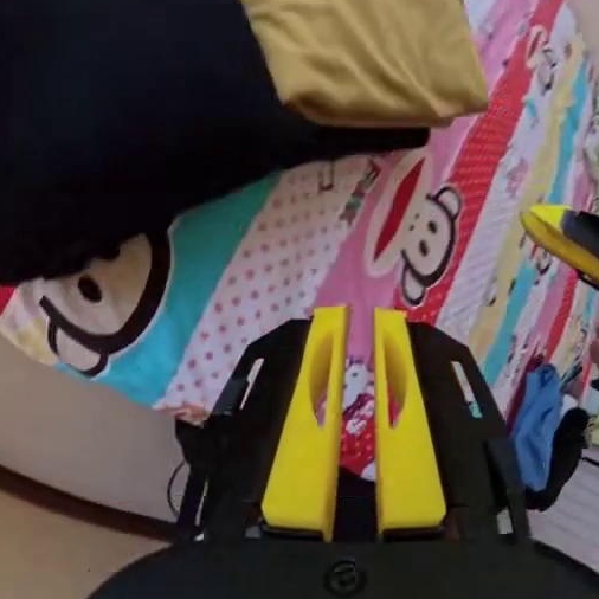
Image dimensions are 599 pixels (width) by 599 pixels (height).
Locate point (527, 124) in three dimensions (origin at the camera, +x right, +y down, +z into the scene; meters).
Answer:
(0.529, -0.438, 0.620)

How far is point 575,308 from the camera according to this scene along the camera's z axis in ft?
3.068

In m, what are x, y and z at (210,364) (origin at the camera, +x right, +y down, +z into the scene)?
(-0.100, 0.070, 0.362)

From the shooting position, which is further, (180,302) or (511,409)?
(511,409)

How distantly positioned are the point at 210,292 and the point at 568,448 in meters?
1.209

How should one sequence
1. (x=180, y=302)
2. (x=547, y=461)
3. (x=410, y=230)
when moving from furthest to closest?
1. (x=547, y=461)
2. (x=410, y=230)
3. (x=180, y=302)

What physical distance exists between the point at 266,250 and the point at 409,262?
0.234m

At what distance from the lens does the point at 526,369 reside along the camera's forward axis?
781 mm

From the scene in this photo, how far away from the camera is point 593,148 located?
2.847 feet

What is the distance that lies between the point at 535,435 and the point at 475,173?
71.8cm

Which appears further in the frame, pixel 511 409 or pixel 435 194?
pixel 511 409

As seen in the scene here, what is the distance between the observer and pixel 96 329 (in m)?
0.312

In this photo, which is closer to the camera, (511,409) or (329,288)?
(329,288)

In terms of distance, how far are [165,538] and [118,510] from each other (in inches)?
7.04

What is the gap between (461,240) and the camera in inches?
21.49

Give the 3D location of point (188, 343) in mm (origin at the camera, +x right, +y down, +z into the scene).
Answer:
(-120, 46, 351)

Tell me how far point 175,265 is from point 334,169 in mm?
224

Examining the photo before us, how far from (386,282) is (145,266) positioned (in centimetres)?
32.0

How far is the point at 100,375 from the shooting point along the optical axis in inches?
12.55

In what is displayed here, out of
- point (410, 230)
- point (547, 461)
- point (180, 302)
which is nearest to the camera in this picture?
point (180, 302)

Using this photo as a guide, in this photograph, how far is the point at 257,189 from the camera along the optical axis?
0.360 meters

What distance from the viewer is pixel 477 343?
2.025ft

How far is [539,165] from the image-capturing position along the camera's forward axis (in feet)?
2.185
